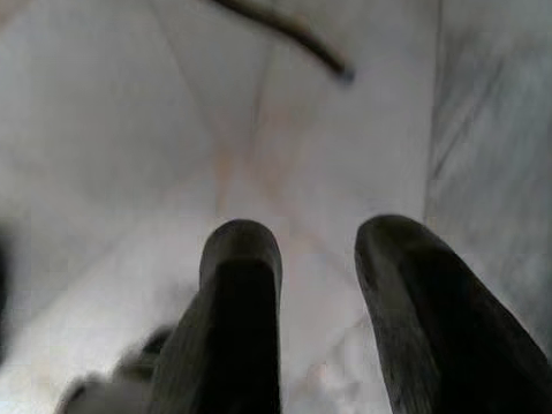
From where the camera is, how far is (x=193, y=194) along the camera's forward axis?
0.644 meters

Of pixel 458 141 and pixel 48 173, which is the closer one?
pixel 48 173

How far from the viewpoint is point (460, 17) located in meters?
0.729

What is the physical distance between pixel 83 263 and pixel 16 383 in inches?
7.17

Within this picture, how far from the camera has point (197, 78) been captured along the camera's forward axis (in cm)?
65.6

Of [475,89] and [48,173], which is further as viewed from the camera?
[475,89]

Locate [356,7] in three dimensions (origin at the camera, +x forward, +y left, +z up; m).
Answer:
(0.695, -0.116, 0.289)

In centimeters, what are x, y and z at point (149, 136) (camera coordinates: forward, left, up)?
(64.2, 17.7, 9.7)

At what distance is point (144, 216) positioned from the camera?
0.632 meters

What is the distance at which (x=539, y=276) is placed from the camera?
2.341ft

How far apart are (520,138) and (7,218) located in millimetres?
750

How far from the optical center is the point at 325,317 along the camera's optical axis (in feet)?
2.158

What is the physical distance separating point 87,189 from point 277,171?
0.264 metres

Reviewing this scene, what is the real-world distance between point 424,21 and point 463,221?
30.4 cm

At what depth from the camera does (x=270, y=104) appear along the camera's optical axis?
667mm

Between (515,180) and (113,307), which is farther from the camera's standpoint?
(515,180)

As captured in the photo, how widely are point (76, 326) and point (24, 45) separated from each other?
391mm

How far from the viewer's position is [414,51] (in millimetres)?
707

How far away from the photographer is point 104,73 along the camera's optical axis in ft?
2.098

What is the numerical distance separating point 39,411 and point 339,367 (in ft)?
1.359

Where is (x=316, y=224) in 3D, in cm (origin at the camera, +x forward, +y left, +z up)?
(66.6, -5.7, -2.6)
